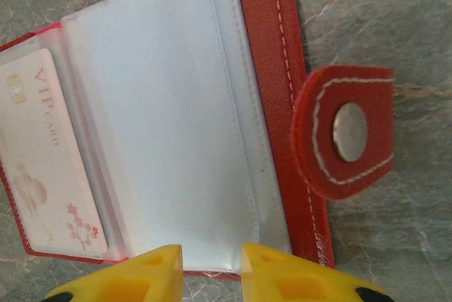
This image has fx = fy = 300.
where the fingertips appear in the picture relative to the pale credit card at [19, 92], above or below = Below
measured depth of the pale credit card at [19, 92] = 5.2 inches
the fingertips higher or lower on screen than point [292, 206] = Lower
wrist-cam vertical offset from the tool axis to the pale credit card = 1.4 inches up
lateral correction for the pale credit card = Left
